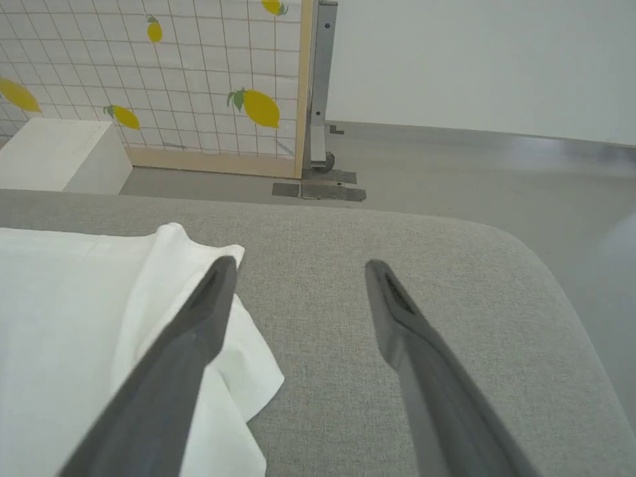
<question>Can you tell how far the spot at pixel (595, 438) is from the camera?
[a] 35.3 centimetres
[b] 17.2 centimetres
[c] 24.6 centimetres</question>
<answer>[c]</answer>
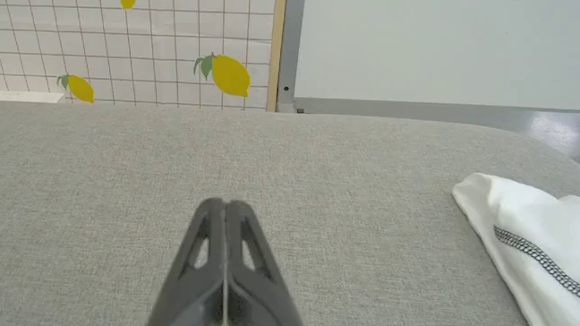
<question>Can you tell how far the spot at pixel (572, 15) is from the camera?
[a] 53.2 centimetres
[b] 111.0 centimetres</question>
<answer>[b]</answer>
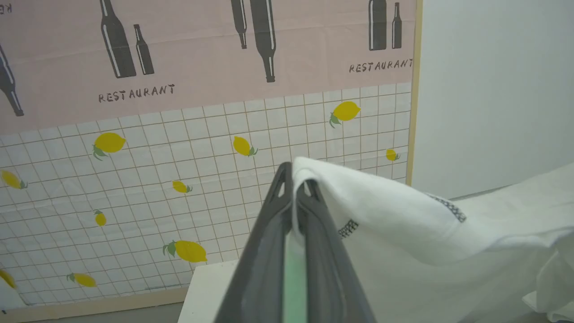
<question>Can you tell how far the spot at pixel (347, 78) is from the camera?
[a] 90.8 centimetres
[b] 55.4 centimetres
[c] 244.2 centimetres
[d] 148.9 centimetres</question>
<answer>[b]</answer>
